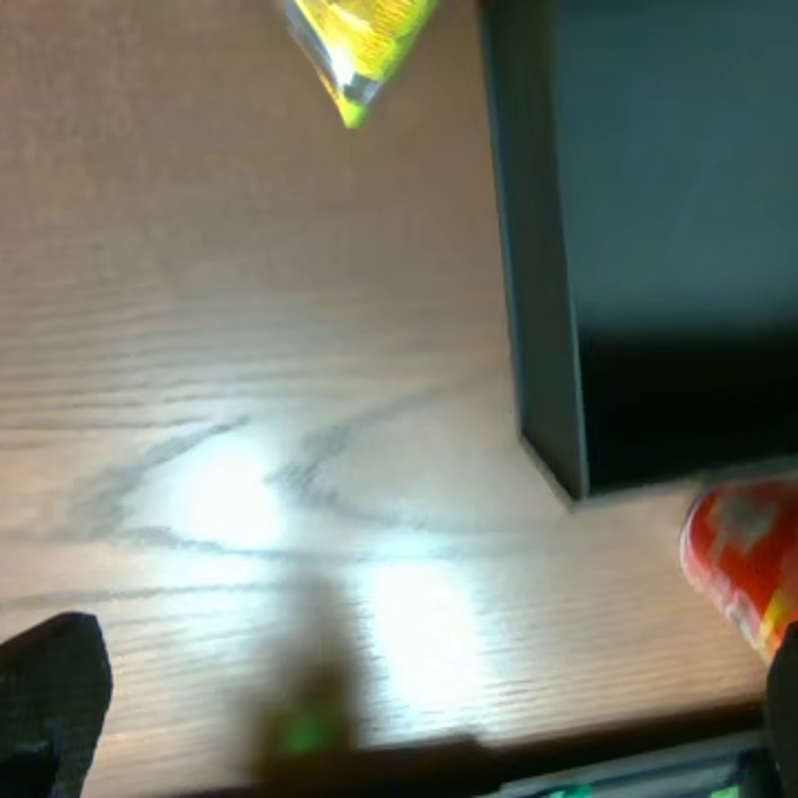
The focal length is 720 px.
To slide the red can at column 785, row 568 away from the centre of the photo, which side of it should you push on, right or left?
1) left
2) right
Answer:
1
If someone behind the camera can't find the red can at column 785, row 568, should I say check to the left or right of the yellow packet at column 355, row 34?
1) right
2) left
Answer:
1
